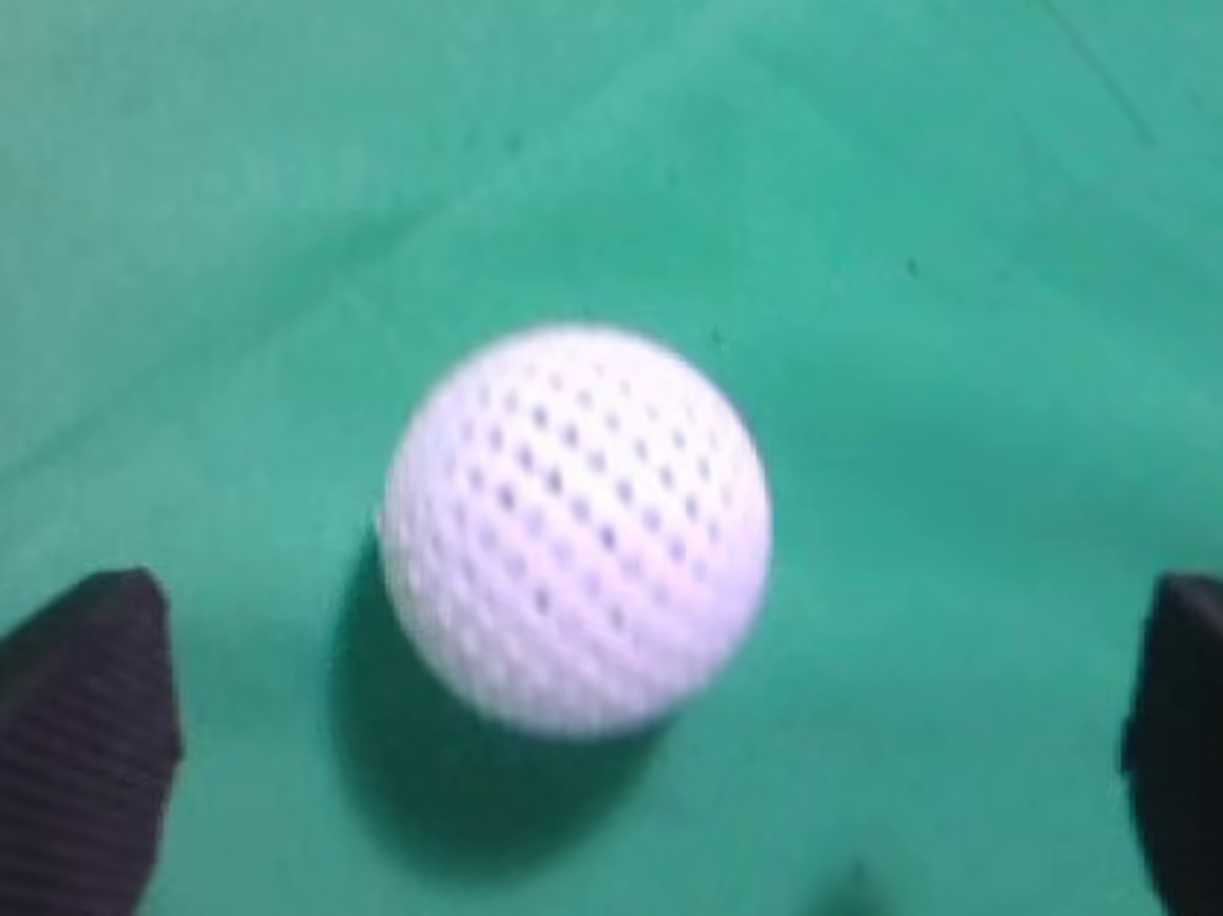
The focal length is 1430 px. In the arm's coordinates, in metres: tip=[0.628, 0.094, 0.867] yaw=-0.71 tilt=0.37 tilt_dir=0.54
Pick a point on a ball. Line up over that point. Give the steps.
Ball: pixel (576, 529)
Going straight down, the gripper lands at: (649, 644)
Gap right in the image ≈ -0.007 m
Gap up in the image ≈ 0.011 m
Image right, in the arm's axes = (cos(yaw), sin(yaw)) = (cos(-0.71), sin(-0.71)) = (0.758, -0.652)
Image up, in the arm's axes = (-sin(yaw), cos(yaw)) = (0.652, 0.758)
Move = gap right * image right + gap up * image up = -0.007 * (0.758, -0.652) + 0.011 * (0.652, 0.758) = (0.002, 0.013) m
Goal = tip + move = (0.628, 0.094) + (0.002, 0.013) = (0.630, 0.107) m
Length of the move = sqrt(0.002^2 + 0.013^2) = 0.013 m
Lined up before the move (within 0.02 m)? 0.013 < 0.02, so yes
